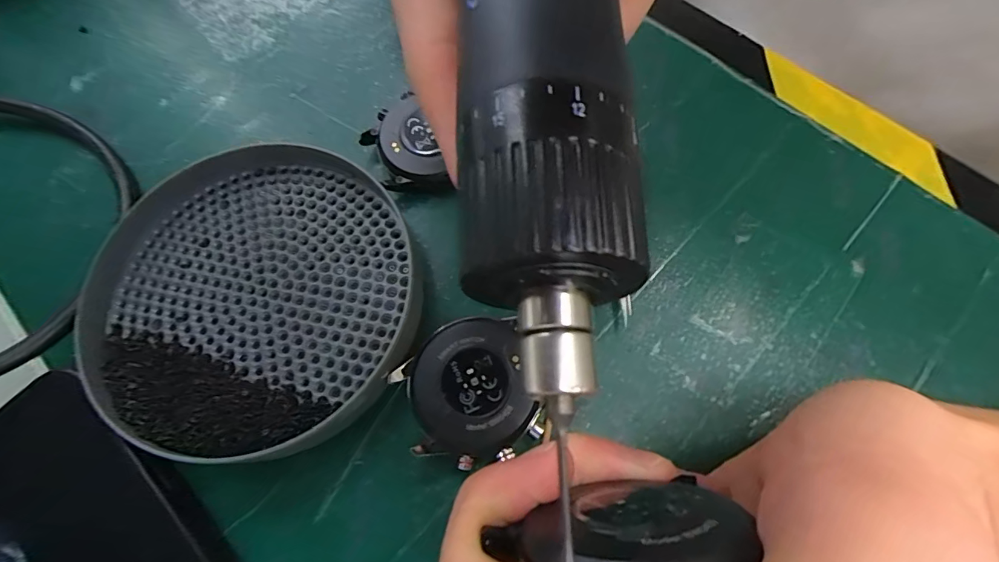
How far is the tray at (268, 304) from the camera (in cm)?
16.7
